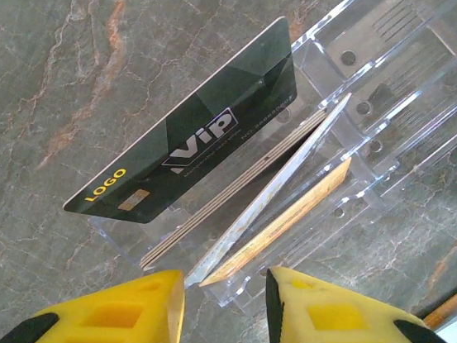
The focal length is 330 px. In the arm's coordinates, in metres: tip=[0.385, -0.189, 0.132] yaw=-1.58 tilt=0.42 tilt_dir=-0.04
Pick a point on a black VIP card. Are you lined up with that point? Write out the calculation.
Black VIP card: pixel (240, 97)
Spot straight below the gripper: (220, 211)
Error right in the picture ≈ 0.007 m
Error up in the picture ≈ 0.056 m
Picture right, in the arm's axes = (cos(yaw), sin(yaw)) = (cos(-1.58), sin(-1.58)) = (-0.009, -1.000)
Picture up, in the arm's axes = (-sin(yaw), cos(yaw)) = (1.000, -0.009)
Move = error right × picture right + error up × picture up = 0.007 × (-0.009, -1.000) + 0.056 × (1.000, -0.009) = (0.056, -0.008) m
Goal = tip + move = (0.385, -0.189) + (0.056, -0.008) = (0.441, -0.197) m
Distance to move = √(0.056² + (-0.008)²) = 0.057 m
Lined up (within 0.02 m)? 0.057 ≥ 0.02, so no
